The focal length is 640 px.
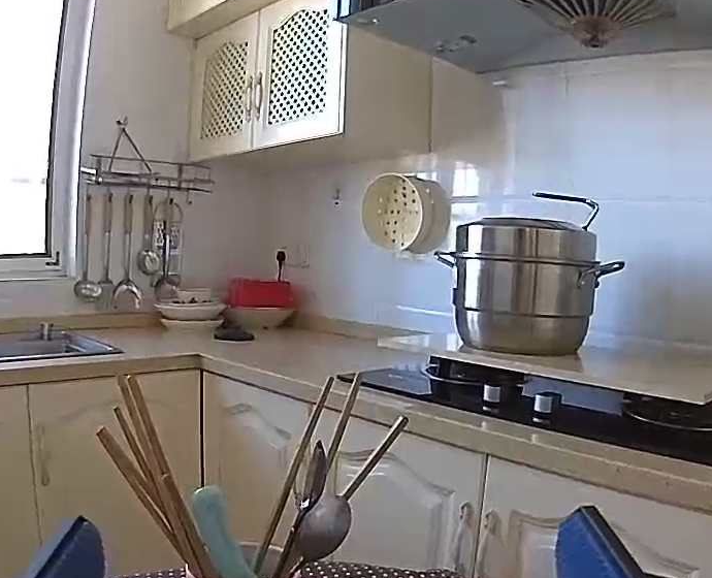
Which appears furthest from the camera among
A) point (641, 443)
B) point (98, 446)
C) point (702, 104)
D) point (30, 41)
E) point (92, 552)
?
point (30, 41)

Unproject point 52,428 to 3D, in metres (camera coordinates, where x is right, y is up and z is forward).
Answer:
(-0.644, -0.288, 1.216)

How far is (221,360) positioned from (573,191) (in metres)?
0.897

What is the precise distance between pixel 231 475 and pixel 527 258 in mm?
821

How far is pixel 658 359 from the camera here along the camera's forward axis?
3.729ft

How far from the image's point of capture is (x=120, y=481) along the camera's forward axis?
52.49 inches

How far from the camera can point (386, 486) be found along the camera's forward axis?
1.051m

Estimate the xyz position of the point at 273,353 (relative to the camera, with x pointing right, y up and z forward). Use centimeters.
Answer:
(-20.2, -15.8, 156.1)

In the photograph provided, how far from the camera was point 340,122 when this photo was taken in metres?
1.510

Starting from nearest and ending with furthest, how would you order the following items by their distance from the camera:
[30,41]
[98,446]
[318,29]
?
[98,446]
[318,29]
[30,41]

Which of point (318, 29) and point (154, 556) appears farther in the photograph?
point (318, 29)

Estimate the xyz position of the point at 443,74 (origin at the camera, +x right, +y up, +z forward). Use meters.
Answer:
(0.240, 0.590, 1.671)

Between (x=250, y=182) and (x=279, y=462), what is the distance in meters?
1.195

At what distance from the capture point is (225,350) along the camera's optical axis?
1.560 meters

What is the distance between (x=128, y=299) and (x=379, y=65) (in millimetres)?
1022

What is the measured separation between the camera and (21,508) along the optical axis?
115.9cm

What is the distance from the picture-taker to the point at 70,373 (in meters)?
1.248

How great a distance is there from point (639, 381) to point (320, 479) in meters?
0.669

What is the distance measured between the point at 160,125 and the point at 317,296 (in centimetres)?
76.5

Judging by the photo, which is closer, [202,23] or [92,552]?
[92,552]

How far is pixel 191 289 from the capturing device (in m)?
2.037

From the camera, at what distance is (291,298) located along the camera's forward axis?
2.050 m

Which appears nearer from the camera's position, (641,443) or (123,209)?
(641,443)
